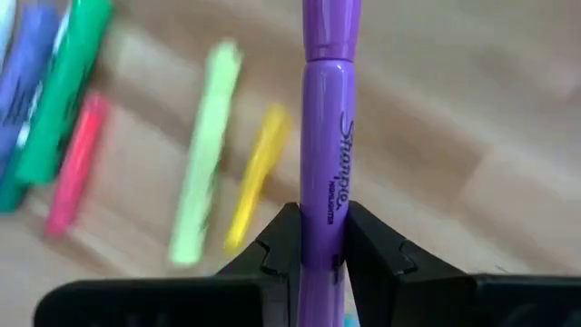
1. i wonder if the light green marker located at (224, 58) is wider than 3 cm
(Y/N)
N
